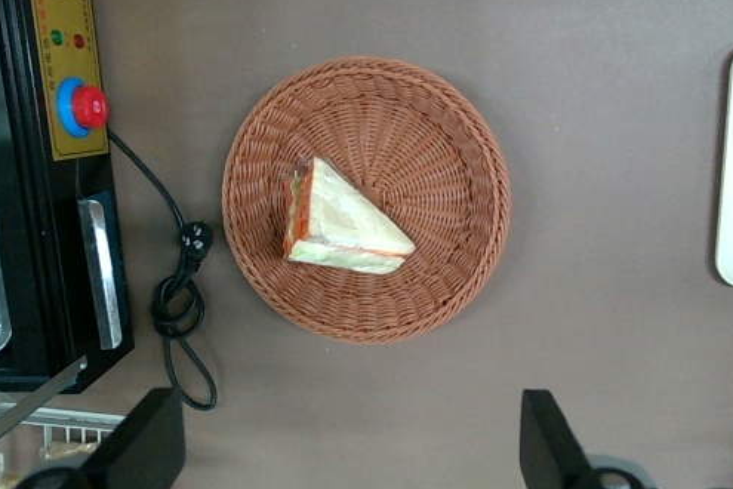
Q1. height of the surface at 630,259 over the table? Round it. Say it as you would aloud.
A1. zero centimetres

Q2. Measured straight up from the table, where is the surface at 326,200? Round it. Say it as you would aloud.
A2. nine centimetres

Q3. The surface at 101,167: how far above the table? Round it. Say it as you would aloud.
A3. three centimetres

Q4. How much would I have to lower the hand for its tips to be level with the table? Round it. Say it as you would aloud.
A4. forty-seven centimetres

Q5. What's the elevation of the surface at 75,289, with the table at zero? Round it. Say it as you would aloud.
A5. eleven centimetres

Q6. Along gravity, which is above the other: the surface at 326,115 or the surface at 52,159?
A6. the surface at 52,159

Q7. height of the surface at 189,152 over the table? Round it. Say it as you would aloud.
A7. zero centimetres

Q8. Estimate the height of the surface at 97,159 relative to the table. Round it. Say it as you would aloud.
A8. four centimetres

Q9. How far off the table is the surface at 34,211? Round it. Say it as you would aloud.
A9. thirteen centimetres

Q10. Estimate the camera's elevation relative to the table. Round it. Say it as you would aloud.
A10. sixty-two centimetres

